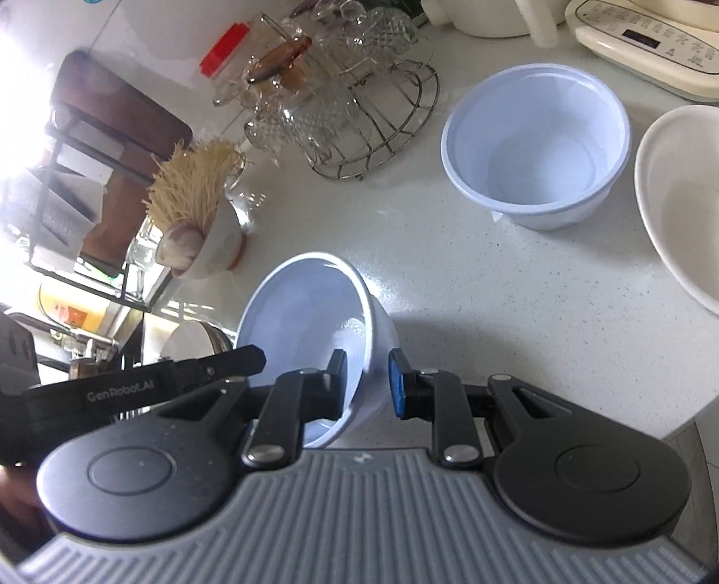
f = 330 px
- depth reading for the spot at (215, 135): 50.3 centimeters
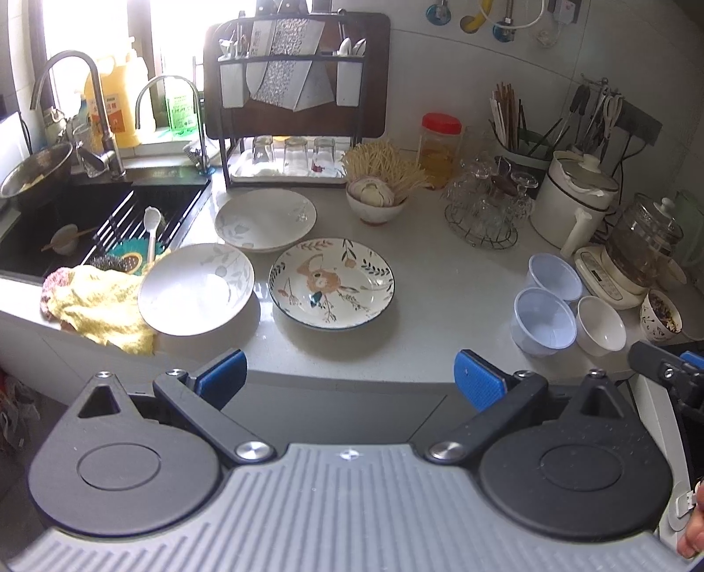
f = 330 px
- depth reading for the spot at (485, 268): 57.6 centimeters
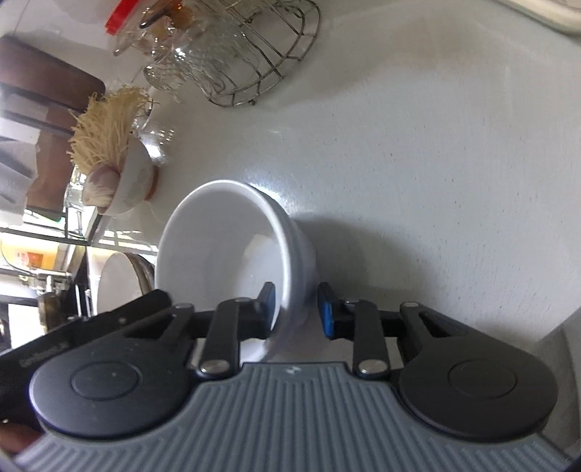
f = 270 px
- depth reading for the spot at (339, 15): 20.9 centimeters
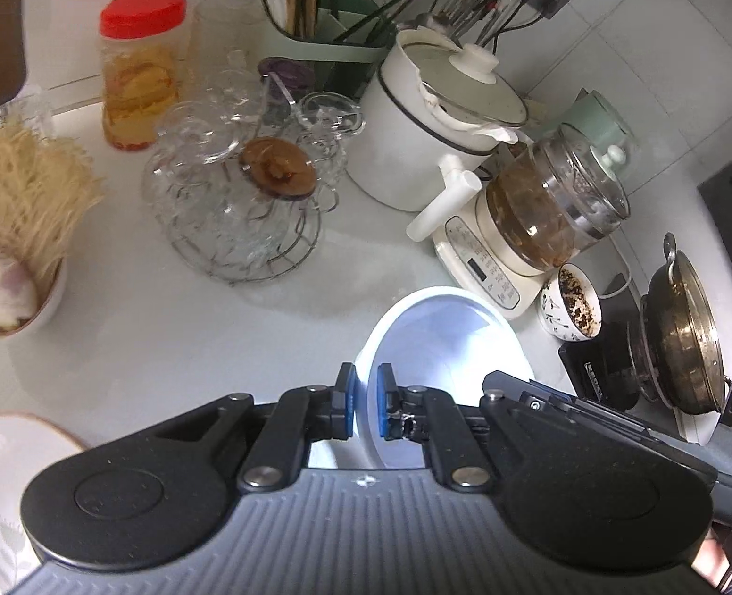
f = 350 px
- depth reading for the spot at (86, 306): 24.2 centimeters
